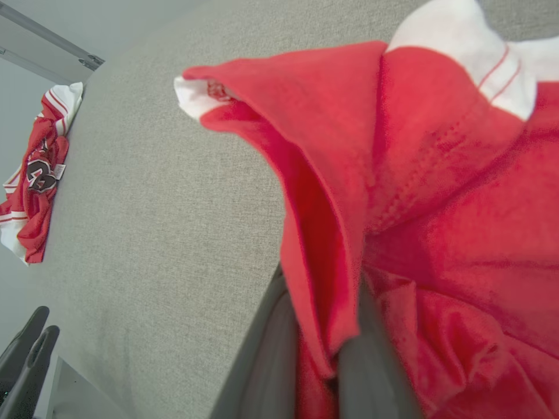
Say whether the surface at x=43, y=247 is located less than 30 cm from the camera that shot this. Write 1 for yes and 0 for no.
0
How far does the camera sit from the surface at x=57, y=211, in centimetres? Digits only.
44.3
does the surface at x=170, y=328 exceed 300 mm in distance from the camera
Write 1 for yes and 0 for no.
0
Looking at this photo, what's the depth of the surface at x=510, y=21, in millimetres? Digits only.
134
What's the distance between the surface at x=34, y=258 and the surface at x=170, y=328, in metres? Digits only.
0.350
